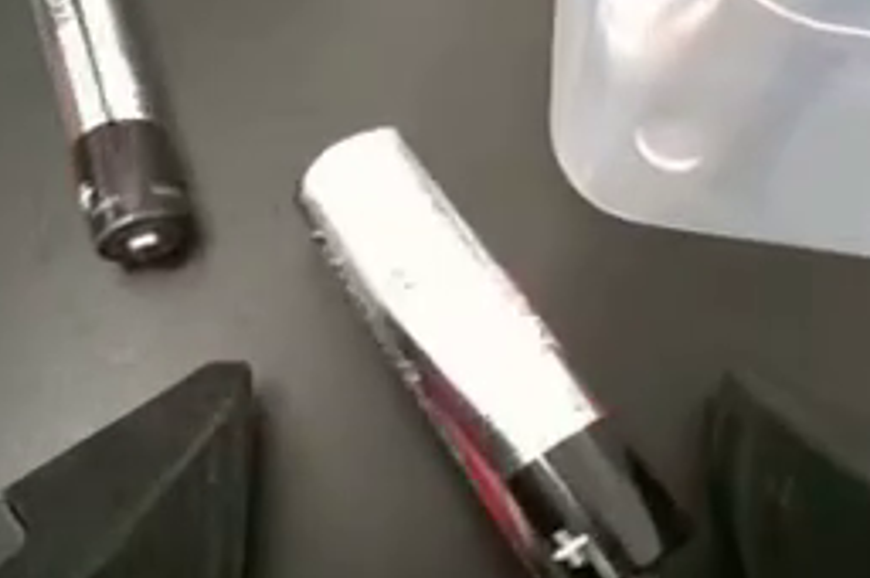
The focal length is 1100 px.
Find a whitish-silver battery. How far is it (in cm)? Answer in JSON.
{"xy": [480, 365], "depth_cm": 9.9}
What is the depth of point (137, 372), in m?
0.11
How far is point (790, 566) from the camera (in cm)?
8.9
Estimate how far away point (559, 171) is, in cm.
11.3
